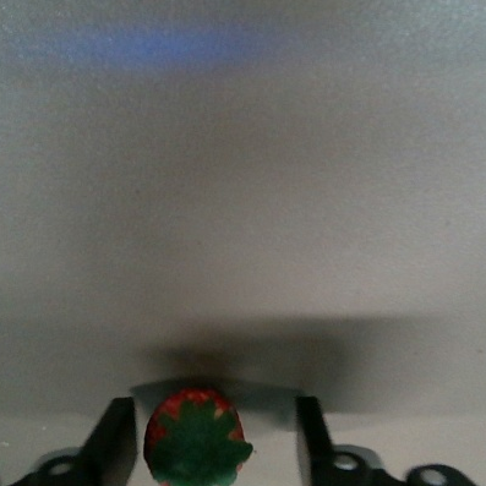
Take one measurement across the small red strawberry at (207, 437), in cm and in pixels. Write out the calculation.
Real size ≈ 2.9 cm
Endpoints: (150, 466), (239, 422)
Apparent size = √((239 − 150)² + (466 − 422)²) = 99 px
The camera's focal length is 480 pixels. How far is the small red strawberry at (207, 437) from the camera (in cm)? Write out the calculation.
Distance from the camera = focal length × real size ÷ apparent size = 480 × 2.9 ÷ 99 = 14.1 cm
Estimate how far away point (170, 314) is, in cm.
13.8
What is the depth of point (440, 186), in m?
0.11
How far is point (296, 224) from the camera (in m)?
0.12
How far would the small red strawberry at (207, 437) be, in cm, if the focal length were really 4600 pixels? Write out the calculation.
Distance from the camera = focal length × real size ÷ apparent size = 4600 × 2.9 ÷ 99 = 134.7 cm
